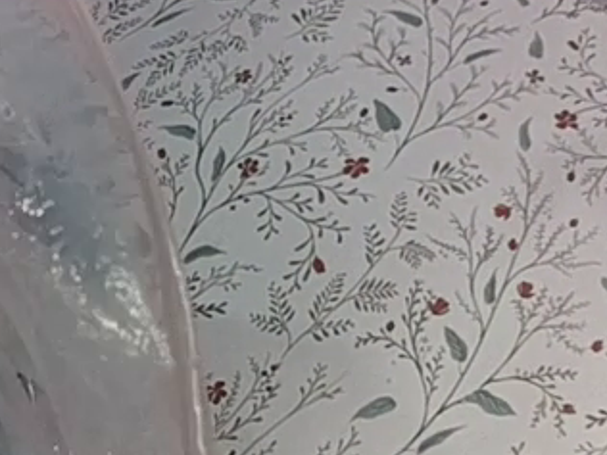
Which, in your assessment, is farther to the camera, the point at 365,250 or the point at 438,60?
the point at 438,60

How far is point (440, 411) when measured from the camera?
357 mm

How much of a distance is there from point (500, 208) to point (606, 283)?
8.5cm

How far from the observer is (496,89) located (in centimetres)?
47.5

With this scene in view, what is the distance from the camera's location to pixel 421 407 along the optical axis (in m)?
0.36

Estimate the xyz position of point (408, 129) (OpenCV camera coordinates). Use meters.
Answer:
(0.076, -0.069, 0.463)

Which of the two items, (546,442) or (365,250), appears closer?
(546,442)

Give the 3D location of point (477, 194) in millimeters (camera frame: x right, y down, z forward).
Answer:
(117, -22, 429)

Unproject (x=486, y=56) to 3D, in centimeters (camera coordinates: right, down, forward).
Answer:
(14.7, -13.3, 49.3)

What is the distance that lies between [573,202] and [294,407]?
0.23m

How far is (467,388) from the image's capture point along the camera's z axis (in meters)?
0.36

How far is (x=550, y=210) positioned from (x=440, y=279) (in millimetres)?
92

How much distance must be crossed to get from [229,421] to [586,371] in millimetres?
213

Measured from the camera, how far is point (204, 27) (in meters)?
0.54

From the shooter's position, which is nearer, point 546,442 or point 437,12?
point 546,442

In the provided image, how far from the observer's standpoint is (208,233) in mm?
434

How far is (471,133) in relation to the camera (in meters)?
0.46

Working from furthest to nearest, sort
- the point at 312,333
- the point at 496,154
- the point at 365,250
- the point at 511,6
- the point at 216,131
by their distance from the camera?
the point at 511,6, the point at 216,131, the point at 496,154, the point at 365,250, the point at 312,333

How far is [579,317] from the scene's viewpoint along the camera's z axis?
0.38 metres

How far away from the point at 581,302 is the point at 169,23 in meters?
0.40

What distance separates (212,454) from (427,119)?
0.27m

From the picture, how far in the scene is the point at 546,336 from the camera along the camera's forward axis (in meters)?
0.37

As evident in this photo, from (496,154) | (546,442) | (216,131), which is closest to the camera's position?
(546,442)
